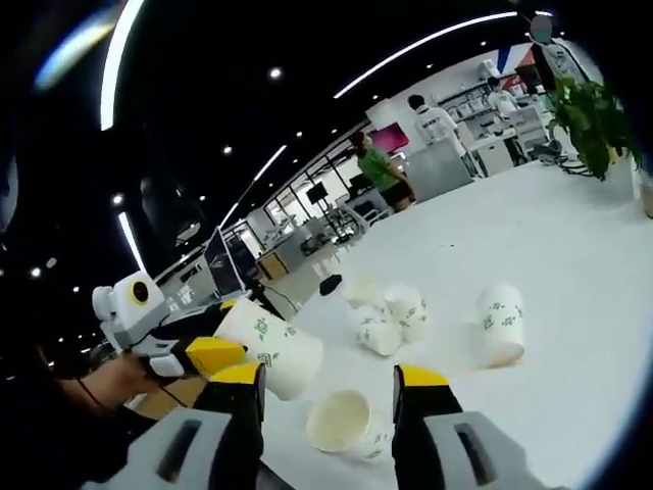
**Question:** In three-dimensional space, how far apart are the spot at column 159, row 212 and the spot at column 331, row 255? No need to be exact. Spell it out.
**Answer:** three hundred ninety-six centimetres

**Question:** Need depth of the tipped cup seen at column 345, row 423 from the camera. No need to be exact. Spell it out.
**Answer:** seventeen centimetres

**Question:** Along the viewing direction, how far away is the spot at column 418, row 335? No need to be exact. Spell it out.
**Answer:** thirty-two centimetres

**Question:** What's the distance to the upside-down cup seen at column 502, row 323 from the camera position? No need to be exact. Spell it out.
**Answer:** eighteen centimetres

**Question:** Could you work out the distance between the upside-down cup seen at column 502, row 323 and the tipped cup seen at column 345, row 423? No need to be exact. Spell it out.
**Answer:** twenty centimetres

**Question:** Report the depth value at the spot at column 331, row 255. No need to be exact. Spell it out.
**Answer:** four hundred sixty-two centimetres

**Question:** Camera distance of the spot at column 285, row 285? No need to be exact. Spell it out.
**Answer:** four hundred sixty-three centimetres

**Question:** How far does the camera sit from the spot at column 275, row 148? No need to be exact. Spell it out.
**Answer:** four hundred three centimetres

